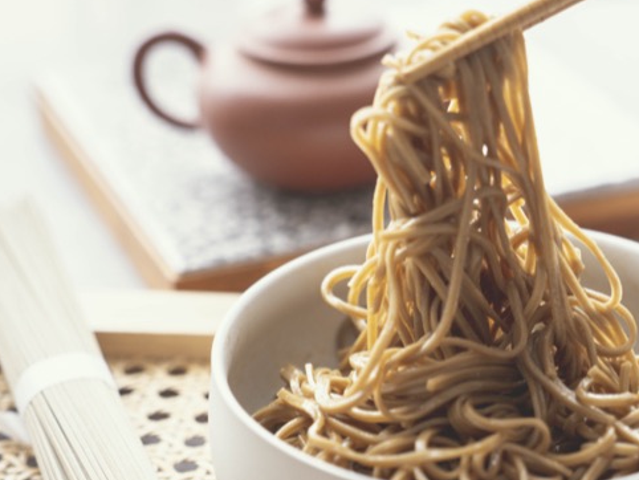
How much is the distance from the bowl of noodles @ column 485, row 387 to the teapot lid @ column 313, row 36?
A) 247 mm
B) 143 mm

A

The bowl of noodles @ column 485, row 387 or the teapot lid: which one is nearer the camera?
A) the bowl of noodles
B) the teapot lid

A

